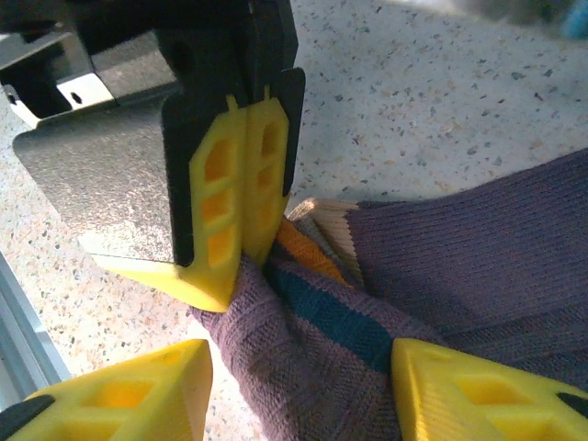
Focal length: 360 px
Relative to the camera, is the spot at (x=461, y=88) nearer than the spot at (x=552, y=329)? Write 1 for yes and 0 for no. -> 0
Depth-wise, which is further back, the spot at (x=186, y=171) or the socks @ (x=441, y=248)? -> The socks @ (x=441, y=248)
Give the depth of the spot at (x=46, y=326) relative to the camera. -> ~197mm
